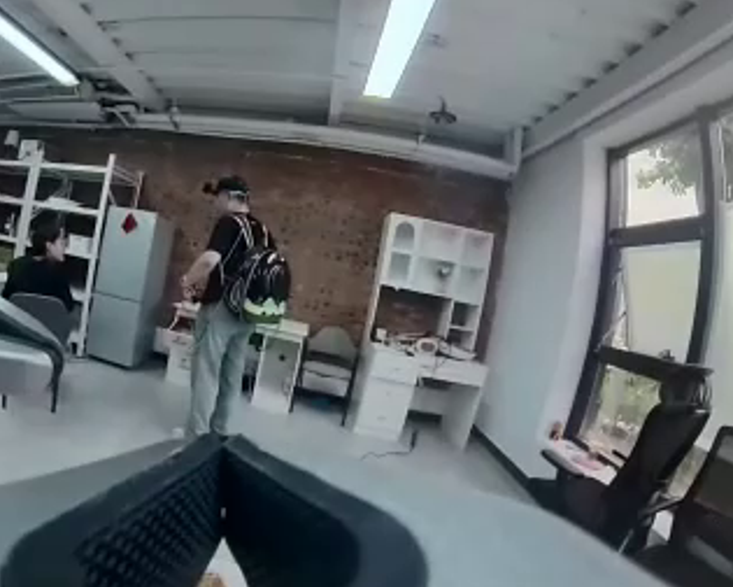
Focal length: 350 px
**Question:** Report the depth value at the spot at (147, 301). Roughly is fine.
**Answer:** 286 cm

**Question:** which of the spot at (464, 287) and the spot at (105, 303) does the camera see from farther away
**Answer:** the spot at (464, 287)

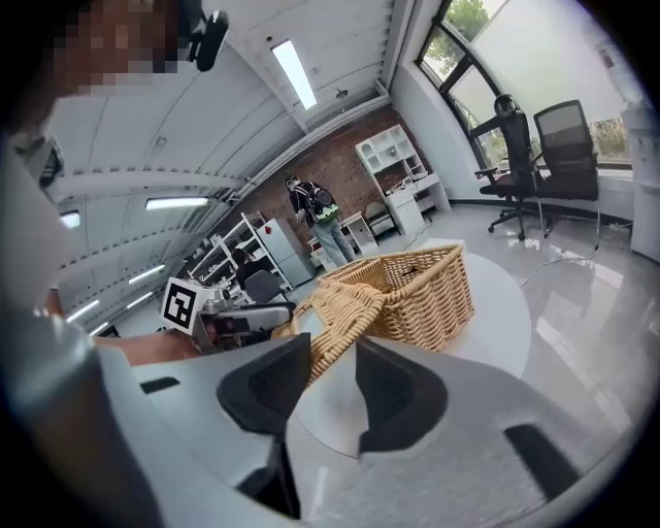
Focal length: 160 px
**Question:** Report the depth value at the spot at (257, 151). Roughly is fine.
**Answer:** 261 cm

